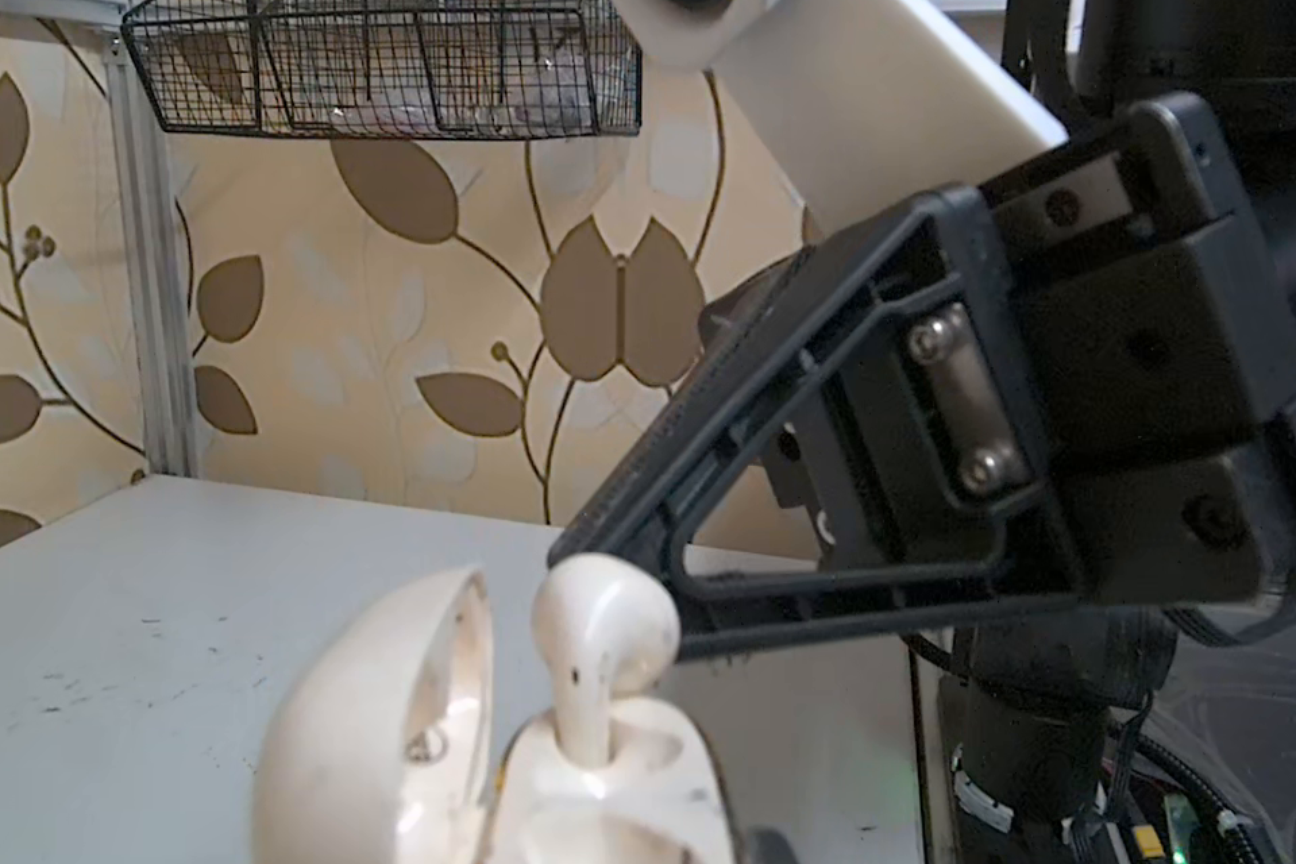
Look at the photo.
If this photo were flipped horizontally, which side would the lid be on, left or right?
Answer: right
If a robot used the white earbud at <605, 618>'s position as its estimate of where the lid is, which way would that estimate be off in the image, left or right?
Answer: right
